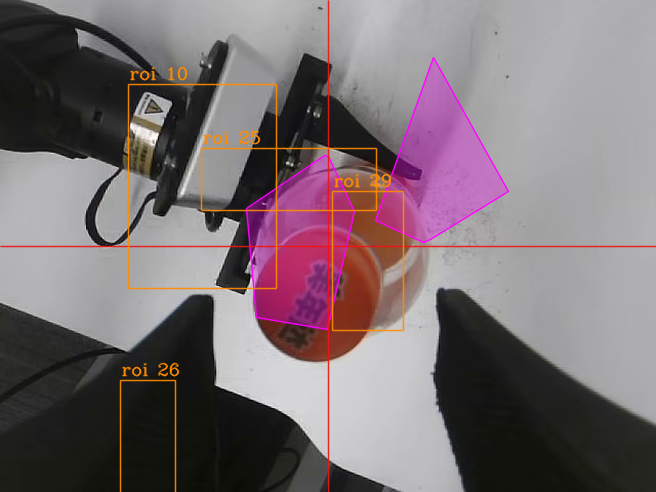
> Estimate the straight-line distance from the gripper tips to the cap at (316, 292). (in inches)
~0.5 inches
